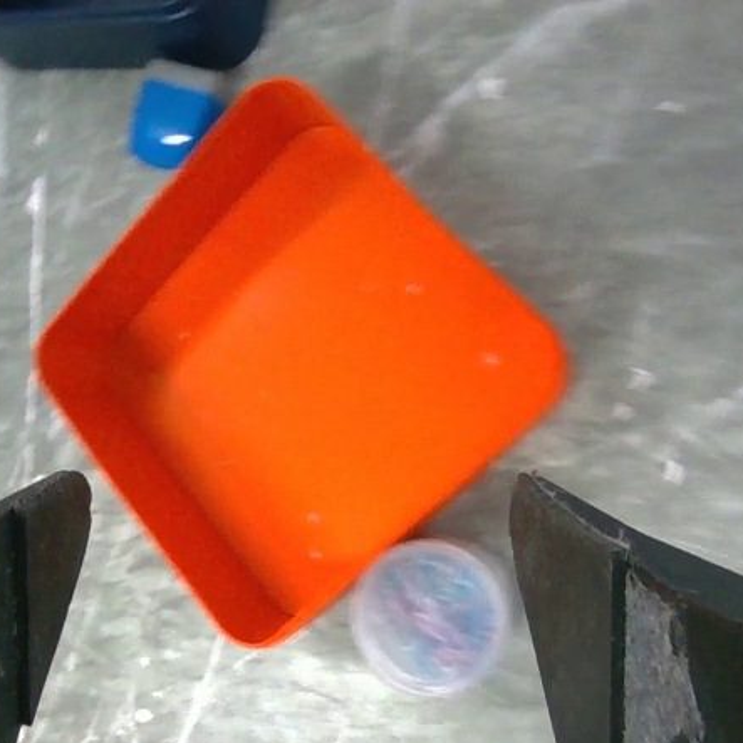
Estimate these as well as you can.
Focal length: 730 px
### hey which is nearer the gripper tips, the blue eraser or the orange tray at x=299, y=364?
closer: the orange tray

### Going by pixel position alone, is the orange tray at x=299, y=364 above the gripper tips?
yes

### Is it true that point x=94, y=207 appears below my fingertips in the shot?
no

